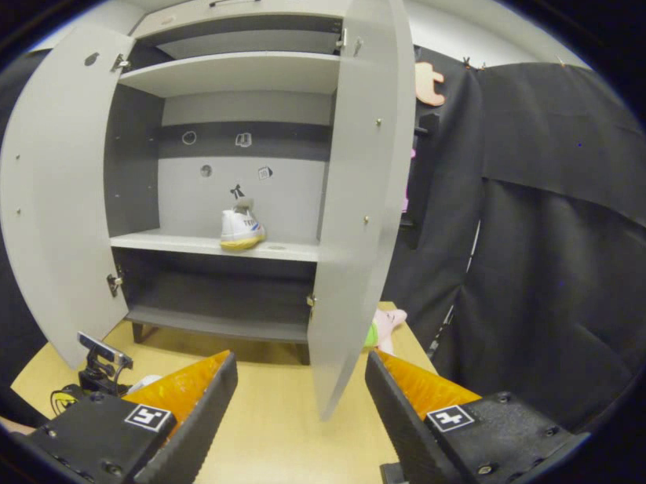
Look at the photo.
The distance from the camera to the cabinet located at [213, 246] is 17.3 inches.
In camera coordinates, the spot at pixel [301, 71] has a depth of 16.9 inches.
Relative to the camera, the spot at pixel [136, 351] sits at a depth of 17.6 inches.
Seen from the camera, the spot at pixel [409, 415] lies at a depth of 2.9 inches.
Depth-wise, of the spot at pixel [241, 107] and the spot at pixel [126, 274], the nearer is the spot at pixel [126, 274].
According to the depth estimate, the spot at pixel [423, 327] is 47.3 inches from the camera.
